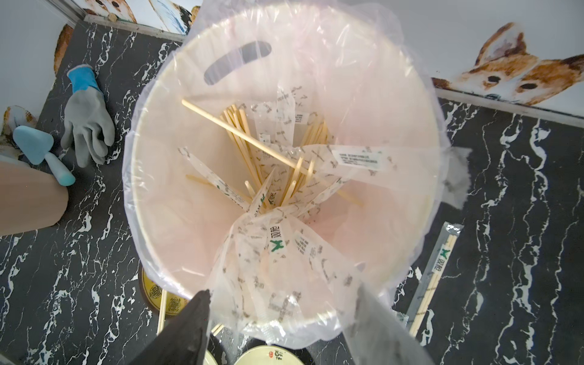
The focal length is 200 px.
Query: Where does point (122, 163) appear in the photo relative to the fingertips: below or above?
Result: above
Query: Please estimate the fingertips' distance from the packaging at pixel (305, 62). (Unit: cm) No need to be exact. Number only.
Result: 16
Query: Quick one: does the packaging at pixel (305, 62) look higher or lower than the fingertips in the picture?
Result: higher
